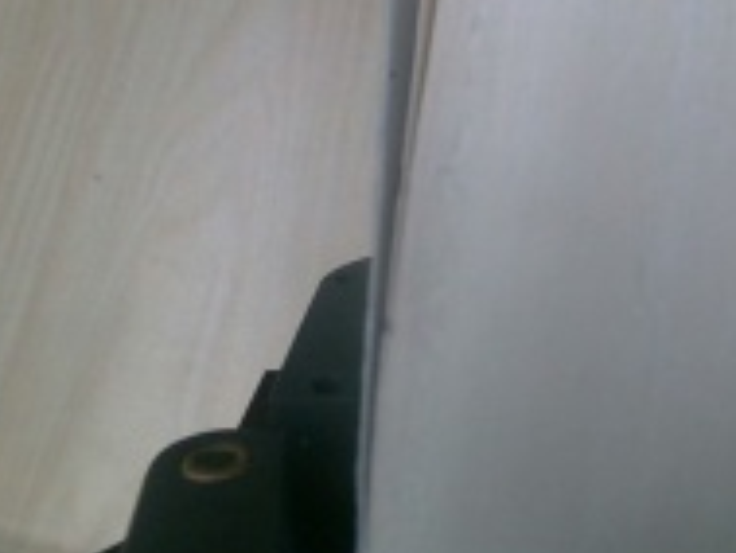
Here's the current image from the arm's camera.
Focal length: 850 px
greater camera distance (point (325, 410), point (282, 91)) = point (282, 91)
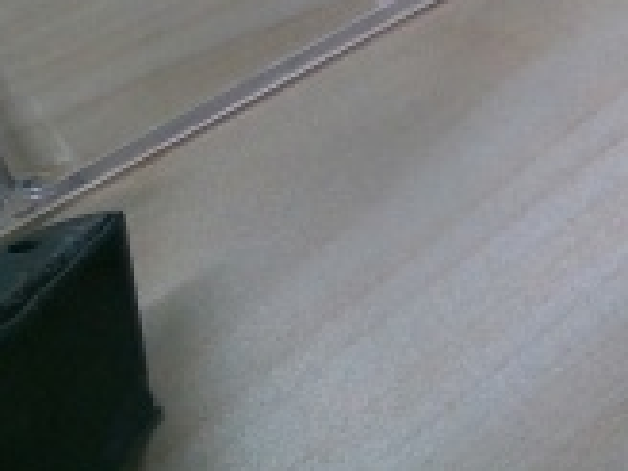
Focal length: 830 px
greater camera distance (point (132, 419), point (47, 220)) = point (47, 220)
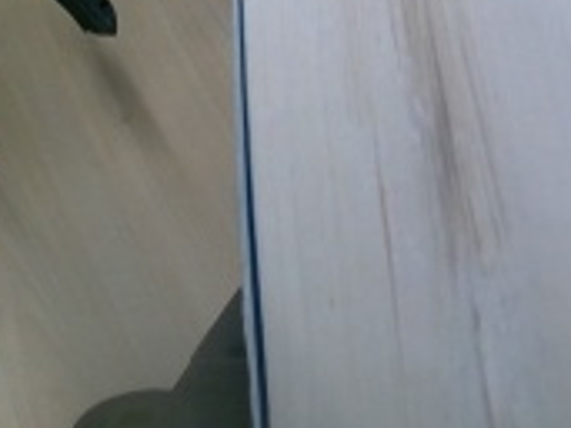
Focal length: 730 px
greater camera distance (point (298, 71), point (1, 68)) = point (1, 68)
